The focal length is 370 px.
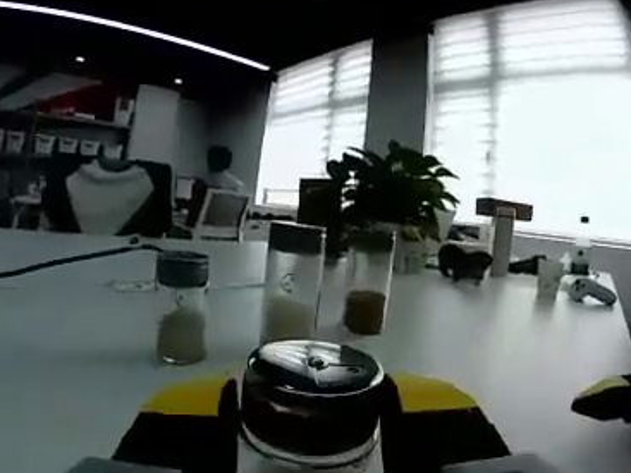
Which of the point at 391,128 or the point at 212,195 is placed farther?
the point at 391,128

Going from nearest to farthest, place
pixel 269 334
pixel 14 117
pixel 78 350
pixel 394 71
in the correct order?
1. pixel 78 350
2. pixel 269 334
3. pixel 394 71
4. pixel 14 117

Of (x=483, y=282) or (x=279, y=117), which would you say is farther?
(x=279, y=117)

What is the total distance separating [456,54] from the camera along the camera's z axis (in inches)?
97.83

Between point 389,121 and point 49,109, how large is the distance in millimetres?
4310

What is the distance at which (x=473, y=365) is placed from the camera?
0.331m

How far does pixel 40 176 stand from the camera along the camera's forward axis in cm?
355.7

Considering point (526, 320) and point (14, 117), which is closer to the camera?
point (526, 320)

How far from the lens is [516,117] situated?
2137mm

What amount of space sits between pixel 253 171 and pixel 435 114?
2.541m

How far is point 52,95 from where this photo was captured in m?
3.658

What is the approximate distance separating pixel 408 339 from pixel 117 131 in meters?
5.024

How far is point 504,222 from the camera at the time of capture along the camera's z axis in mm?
1042

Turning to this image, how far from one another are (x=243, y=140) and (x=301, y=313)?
4718 millimetres

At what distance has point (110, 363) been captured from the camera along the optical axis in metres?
0.241

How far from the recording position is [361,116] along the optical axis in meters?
3.243

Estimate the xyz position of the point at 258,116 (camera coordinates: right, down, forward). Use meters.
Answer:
(-0.744, -1.571, 4.510)

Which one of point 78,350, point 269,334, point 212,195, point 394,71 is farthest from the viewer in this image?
point 394,71

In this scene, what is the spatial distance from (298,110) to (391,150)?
3.184 meters

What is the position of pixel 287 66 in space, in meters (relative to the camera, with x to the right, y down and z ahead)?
(-0.335, -2.073, 4.060)

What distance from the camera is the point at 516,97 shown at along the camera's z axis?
2.123 metres

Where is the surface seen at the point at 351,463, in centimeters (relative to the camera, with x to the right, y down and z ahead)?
(1.1, 6.7, 9.1)

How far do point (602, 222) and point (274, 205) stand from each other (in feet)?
10.951
